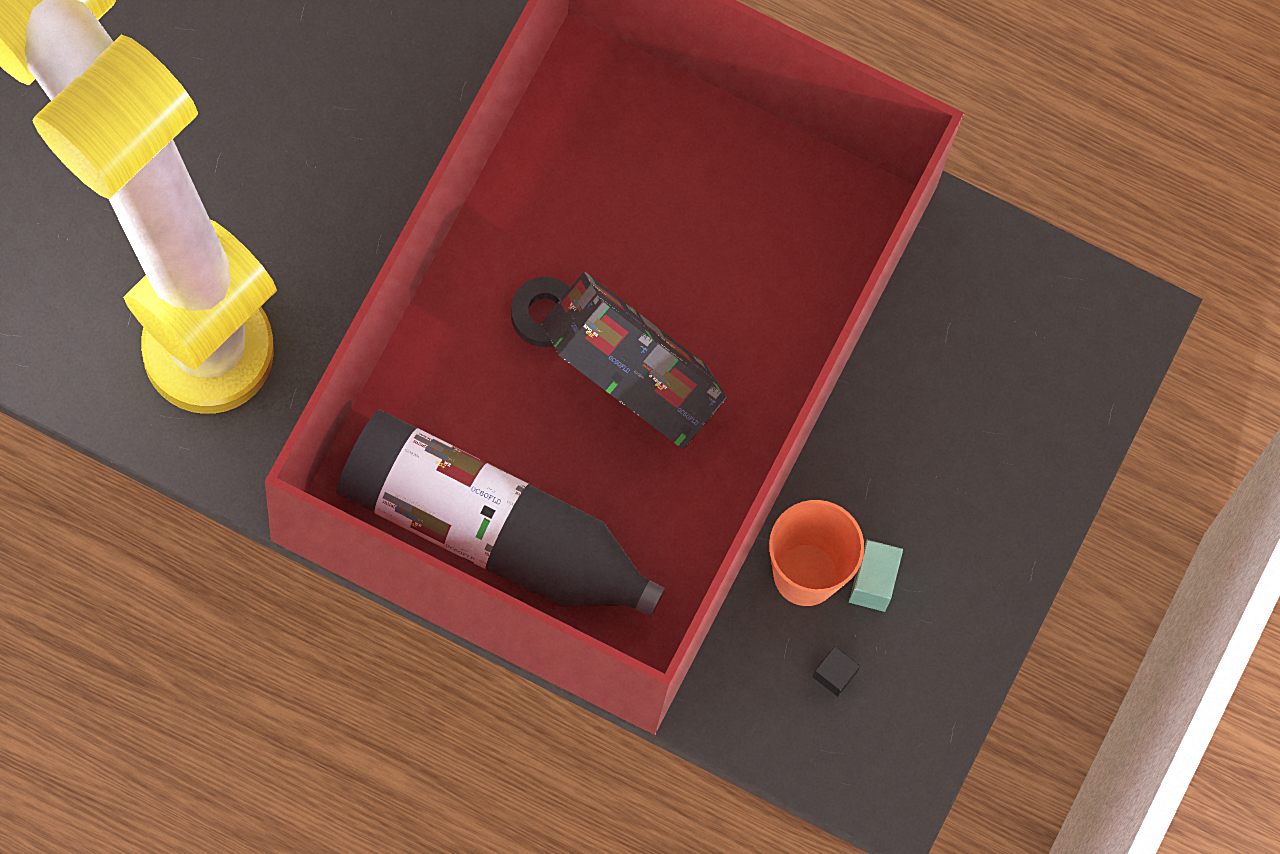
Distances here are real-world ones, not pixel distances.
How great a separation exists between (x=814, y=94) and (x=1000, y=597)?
0.50 meters

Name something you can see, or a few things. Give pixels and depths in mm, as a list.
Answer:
- bottle (491,518): 4158 mm
- block (836,671): 4199 mm

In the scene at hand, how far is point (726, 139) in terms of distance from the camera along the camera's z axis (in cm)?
435.9

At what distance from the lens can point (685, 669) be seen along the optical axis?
163.79 inches

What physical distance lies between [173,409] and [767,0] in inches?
46.13

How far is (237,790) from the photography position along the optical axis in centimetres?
489.6

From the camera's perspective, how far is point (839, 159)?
4359mm

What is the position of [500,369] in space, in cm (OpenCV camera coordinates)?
(-13.1, -5.4, 428.7)

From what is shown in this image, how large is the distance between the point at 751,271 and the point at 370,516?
43.3 cm

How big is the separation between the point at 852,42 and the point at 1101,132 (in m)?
0.30

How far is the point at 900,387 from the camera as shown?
430.6 centimetres

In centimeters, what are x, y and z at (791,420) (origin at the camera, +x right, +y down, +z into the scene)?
(14.3, -0.6, 428.8)

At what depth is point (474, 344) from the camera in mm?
4292

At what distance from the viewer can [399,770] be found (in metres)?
4.91

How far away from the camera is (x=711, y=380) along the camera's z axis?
420.8 centimetres
